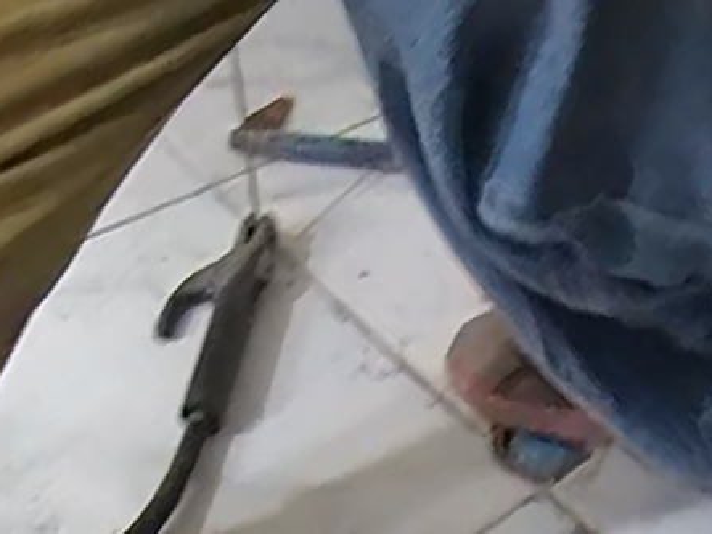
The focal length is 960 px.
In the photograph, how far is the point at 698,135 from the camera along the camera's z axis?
294 millimetres

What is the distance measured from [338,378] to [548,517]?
169mm

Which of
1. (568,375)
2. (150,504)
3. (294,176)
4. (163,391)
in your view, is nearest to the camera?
(568,375)

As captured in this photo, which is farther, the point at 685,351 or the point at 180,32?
the point at 685,351

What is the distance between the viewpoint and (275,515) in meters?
0.560

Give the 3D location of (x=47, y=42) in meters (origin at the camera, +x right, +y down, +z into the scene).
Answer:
(-0.098, -0.071, 0.303)

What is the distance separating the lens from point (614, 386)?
450mm

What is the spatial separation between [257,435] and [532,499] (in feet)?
0.573

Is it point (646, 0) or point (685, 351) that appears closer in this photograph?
point (646, 0)

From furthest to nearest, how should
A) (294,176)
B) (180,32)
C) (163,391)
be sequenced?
(294,176) > (163,391) > (180,32)

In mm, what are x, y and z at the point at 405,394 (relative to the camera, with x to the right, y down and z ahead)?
(33, 85, 637)

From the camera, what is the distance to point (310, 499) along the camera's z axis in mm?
568

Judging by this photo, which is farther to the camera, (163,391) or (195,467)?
(163,391)

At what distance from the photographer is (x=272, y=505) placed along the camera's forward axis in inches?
22.30

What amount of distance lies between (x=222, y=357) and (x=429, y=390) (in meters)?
0.140

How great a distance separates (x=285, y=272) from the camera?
0.734 metres

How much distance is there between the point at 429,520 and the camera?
55.6cm

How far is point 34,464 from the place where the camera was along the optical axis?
1.945 ft

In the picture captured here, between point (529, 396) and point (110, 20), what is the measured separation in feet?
1.249

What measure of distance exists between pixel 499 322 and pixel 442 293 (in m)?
0.079

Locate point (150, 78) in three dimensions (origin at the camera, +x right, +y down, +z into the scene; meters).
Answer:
(-0.067, -0.062, 0.312)

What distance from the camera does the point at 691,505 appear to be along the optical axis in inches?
21.96
